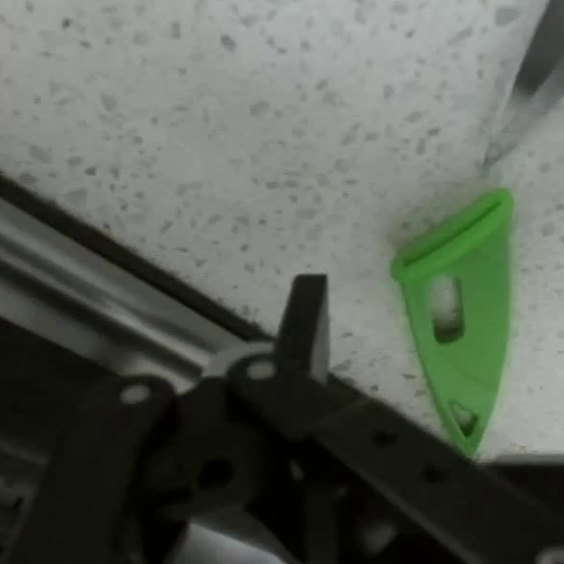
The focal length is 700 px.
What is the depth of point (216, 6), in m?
0.126
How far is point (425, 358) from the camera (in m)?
0.187
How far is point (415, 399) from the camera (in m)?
0.205
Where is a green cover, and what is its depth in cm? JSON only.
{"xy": [457, 251], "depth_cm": 16.3}
